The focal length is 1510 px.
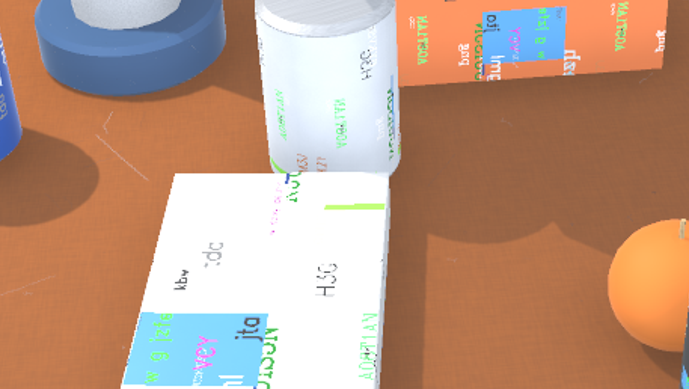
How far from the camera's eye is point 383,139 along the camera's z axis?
81.8 cm

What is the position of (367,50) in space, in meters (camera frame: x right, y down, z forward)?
(0.012, -0.074, 0.777)

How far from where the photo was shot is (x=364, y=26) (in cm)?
76.9

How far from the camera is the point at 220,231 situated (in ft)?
2.51

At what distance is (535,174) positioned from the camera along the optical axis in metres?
0.84

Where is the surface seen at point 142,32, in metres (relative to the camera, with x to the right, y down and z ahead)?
(-0.123, -0.098, 0.915)

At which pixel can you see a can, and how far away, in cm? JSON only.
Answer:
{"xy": [329, 70], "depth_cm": 77.6}

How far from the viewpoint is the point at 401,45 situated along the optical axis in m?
0.90

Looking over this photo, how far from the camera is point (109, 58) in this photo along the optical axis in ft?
2.96

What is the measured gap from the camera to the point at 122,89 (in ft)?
3.01

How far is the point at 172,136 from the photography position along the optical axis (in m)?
0.89
